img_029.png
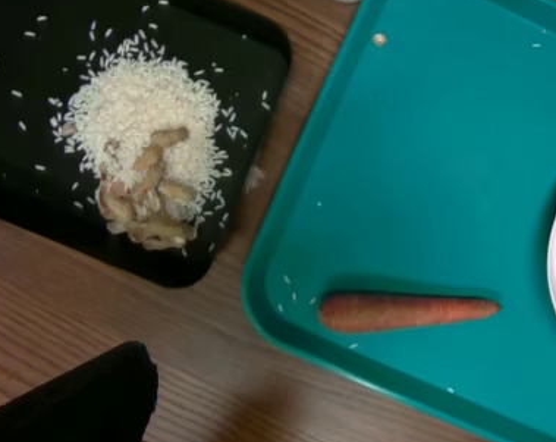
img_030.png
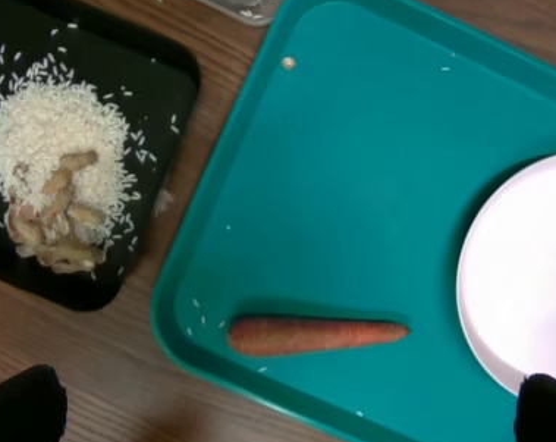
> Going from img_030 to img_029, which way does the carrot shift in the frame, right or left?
right
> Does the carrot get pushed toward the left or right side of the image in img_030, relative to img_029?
left
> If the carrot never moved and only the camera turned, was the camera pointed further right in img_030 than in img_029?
yes
